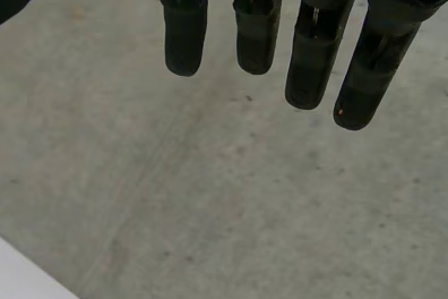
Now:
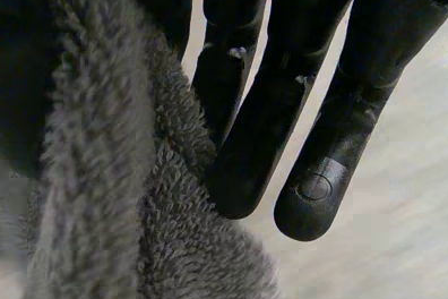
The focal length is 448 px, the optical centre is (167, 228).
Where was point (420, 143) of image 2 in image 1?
out of view
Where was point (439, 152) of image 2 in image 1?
out of view
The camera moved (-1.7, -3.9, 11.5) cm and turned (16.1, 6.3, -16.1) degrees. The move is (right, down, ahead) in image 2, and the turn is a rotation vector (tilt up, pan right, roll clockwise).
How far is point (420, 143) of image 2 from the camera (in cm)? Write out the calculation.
Same point in image 1: out of view, so can't triangulate
Depth by eye: about 60.4 cm
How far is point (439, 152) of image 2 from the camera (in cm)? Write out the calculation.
Same point in image 1: out of view, so can't triangulate
Depth by eye: about 59.7 cm
